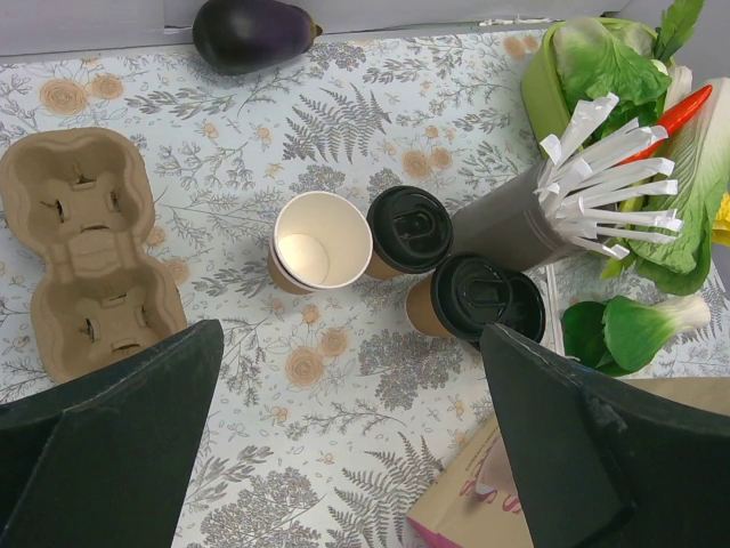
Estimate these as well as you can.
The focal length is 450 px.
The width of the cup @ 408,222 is 0.08m.
